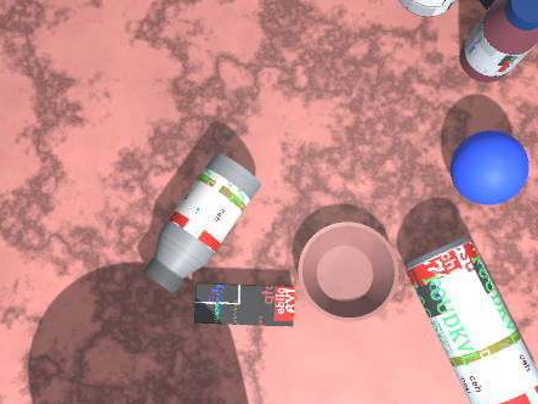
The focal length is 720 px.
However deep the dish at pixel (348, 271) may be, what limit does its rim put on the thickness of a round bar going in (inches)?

3

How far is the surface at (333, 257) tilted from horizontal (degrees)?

1

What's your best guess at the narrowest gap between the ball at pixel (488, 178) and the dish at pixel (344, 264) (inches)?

3

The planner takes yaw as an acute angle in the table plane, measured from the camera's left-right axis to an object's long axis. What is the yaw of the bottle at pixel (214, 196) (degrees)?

56

